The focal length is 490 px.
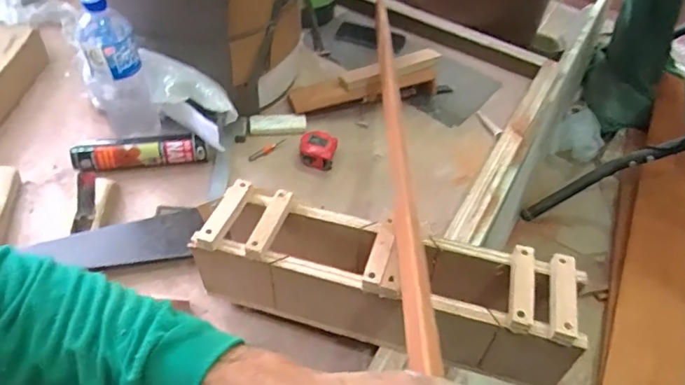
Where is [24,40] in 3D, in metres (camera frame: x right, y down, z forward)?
(-0.570, -0.273, 0.881)

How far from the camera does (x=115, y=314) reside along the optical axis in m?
0.33

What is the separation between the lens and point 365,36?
1124 millimetres

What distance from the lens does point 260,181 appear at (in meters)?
0.82

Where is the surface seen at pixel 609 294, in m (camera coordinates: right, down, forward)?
(0.606, 0.232, 1.119)

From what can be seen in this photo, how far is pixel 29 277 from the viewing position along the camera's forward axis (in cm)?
32.7

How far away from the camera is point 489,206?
0.78m

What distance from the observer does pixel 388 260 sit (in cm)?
54.4

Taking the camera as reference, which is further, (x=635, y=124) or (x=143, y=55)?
(x=635, y=124)

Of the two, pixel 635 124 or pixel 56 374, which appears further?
pixel 635 124

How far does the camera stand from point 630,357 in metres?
1.01

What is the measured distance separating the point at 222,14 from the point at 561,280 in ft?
1.96

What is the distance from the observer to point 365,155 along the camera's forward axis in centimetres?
87.8

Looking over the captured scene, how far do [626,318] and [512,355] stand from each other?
680 millimetres

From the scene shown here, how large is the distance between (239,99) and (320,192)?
0.23 meters

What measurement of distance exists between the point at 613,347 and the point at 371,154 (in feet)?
2.17

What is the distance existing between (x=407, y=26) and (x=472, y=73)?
0.18 m

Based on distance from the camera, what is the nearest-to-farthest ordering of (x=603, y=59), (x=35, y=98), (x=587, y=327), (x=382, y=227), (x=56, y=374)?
1. (x=56, y=374)
2. (x=382, y=227)
3. (x=35, y=98)
4. (x=587, y=327)
5. (x=603, y=59)

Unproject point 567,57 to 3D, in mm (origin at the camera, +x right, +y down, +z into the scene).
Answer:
(509, -306, 1113)

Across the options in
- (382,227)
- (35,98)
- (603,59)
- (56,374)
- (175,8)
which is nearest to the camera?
(56,374)

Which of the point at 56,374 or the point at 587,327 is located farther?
the point at 587,327

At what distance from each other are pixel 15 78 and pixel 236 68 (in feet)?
1.32

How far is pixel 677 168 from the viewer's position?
127.9cm
